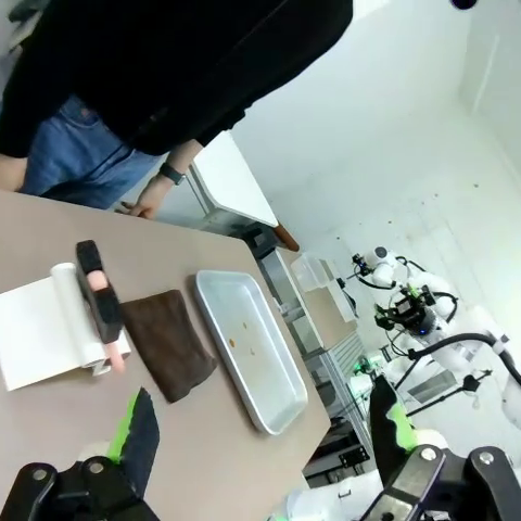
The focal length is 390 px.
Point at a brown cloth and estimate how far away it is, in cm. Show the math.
Location: (172, 352)
Edges: (146, 297), (193, 387)
Apparent span = √((193 − 146)² + (387 − 297)²) = 102 px
Real span ≈ 16.0 cm
Depth = focal length × real span ÷ apparent span = 390 × 16.0 ÷ 102 = 61.2 cm
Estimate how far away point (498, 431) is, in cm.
297.0
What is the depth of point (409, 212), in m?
3.600
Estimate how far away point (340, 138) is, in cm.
345.3
